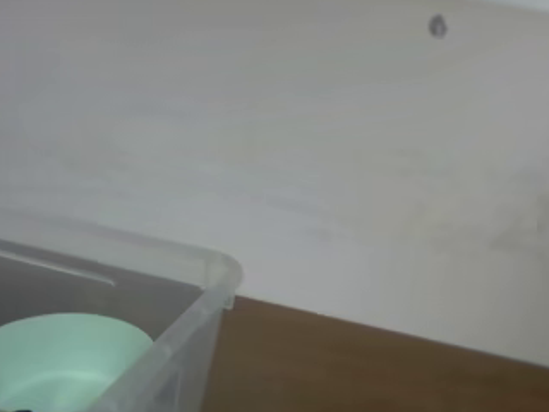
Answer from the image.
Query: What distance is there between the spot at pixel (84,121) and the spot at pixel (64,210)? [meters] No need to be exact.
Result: 0.11 metres
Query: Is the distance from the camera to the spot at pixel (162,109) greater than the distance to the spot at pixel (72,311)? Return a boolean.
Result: true
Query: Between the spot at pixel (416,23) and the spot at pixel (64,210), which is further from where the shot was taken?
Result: the spot at pixel (64,210)
